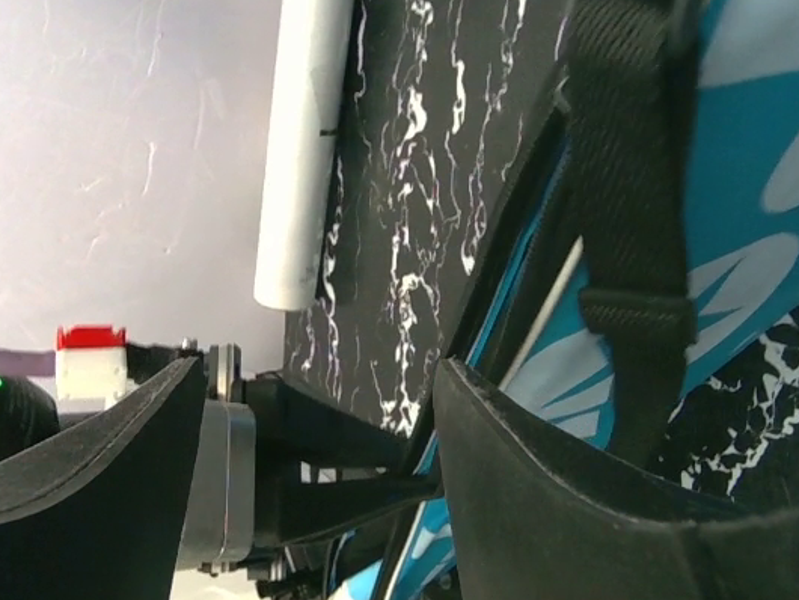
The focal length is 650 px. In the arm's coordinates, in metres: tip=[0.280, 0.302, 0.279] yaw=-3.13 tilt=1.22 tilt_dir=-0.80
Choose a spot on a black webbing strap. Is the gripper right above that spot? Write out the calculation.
Black webbing strap: at (632, 44)
Spot straight below the gripper: (510, 351)
Gap right in the image ≈ 0.058 m
Gap up in the image ≈ 0.064 m
Image right, in the arm's axes = (cos(yaw), sin(yaw)) = (cos(-3.13), sin(-3.13)) = (-1.000, -0.012)
Image up, in the arm's axes = (-sin(yaw), cos(yaw)) = (0.012, -1.000)
Move = gap right × image right + gap up × image up = 0.058 × (-1.000, -0.012) + 0.064 × (0.012, -1.000) = (-0.057, -0.065) m
Target = tip + move = (0.280, 0.302) + (-0.057, -0.065) = (0.223, 0.237) m
Length of the move = √((-0.057)² + (-0.065)²) = 0.086 m
Lined up (within 0.02 m)? 0.086 ≥ 0.02, so no
